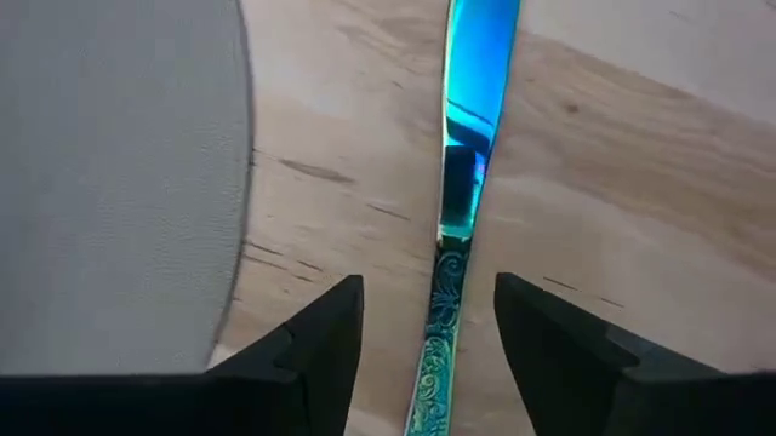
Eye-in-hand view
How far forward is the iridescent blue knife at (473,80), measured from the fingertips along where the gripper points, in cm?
3.4 cm
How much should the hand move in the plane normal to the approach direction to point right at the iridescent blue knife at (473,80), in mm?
Right: 15 mm and up: 53 mm
